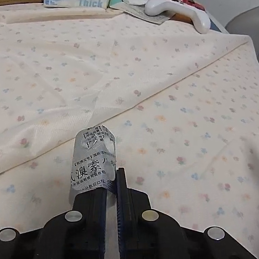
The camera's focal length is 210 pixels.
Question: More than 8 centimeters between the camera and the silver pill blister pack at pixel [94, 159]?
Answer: yes

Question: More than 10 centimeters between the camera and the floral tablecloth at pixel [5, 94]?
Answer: yes

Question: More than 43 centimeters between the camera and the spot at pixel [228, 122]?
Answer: no

